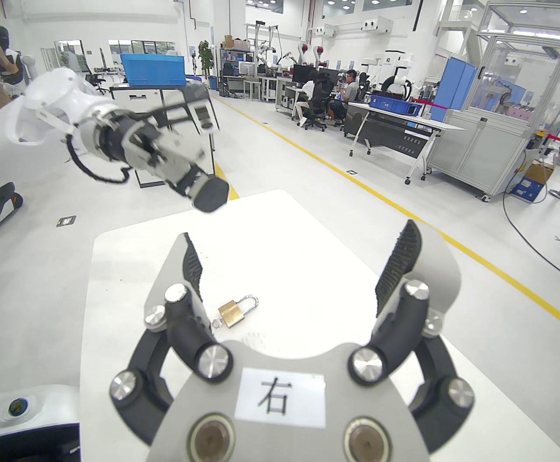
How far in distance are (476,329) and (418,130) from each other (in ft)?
7.196

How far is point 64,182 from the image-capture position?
6.893 ft

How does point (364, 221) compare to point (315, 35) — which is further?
point (315, 35)

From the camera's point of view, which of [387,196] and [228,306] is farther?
[387,196]

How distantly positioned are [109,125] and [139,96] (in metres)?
2.068

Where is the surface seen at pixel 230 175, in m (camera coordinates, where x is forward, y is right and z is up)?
(2.504, -0.642, 0.562)

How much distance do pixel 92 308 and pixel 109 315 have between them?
1.81 inches

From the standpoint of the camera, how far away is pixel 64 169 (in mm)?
2333

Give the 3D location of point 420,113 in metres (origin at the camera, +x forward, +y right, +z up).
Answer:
(2.620, 1.775, 1.413)

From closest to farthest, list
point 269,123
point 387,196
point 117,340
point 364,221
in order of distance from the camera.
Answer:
point 117,340 → point 364,221 → point 387,196 → point 269,123

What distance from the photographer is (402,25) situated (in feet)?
16.639

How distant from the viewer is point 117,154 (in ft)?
0.841

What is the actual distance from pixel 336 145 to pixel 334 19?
4813mm

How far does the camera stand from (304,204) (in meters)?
2.058

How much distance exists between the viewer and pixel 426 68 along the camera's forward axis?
210.81 inches

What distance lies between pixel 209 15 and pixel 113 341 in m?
7.973

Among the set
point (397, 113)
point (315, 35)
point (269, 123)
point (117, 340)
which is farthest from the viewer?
point (315, 35)

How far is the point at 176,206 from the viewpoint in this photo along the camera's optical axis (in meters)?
1.861

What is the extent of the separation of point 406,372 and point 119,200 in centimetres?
238.2

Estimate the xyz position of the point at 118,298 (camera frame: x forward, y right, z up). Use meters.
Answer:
(0.423, -0.359, -0.166)

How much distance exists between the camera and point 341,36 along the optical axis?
5.631 m

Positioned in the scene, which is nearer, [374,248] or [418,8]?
[374,248]

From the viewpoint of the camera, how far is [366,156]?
3232 millimetres
